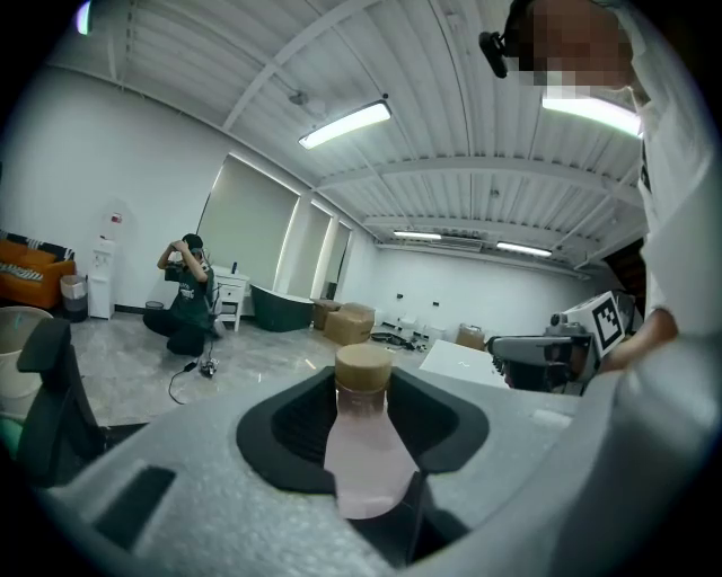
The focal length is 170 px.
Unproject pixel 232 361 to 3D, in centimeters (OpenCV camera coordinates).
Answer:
(-133.3, 80.0, 143.7)

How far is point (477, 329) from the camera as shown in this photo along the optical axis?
150.61 inches

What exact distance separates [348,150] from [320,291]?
3058mm

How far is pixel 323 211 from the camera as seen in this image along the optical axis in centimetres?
377.9

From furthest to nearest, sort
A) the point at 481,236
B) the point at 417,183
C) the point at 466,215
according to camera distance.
the point at 481,236 → the point at 466,215 → the point at 417,183

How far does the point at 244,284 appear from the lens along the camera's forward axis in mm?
2133

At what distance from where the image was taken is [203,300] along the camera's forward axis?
1.294 m

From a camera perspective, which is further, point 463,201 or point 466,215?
point 466,215

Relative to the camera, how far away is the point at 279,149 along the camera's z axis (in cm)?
221.8

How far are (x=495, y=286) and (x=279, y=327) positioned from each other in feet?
16.899

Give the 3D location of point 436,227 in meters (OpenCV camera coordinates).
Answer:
(1.637, -1.265, 3.492)

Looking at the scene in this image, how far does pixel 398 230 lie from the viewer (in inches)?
167.57

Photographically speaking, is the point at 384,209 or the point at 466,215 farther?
the point at 384,209

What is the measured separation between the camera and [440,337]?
4.130m

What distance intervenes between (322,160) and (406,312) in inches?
176.43

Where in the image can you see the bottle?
(363, 451)

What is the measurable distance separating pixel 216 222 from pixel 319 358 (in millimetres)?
2570

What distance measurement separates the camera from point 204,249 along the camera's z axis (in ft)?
6.589
